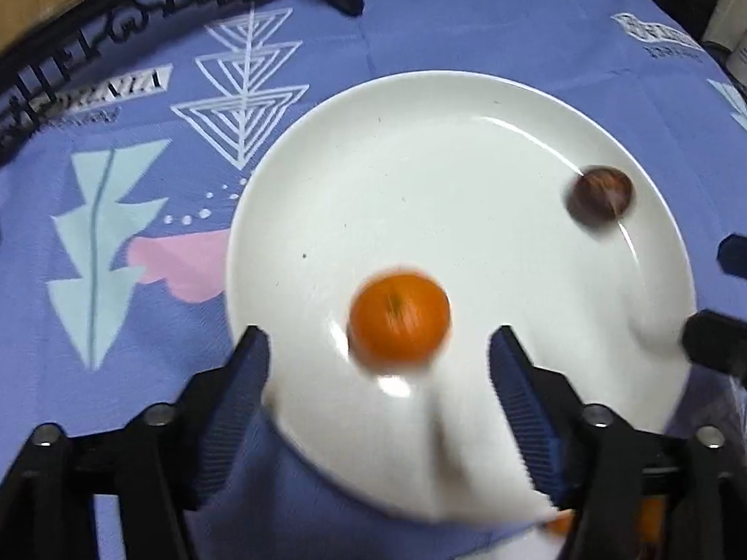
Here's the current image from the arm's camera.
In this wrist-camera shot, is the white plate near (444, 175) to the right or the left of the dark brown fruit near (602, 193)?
Left.
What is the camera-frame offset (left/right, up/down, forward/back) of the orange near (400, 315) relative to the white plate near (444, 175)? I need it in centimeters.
3.1 centimeters to the left, 6.8 centimeters down and 8.0 centimeters back.
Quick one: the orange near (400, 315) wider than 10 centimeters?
No.
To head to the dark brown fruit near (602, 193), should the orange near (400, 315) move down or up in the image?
Up.
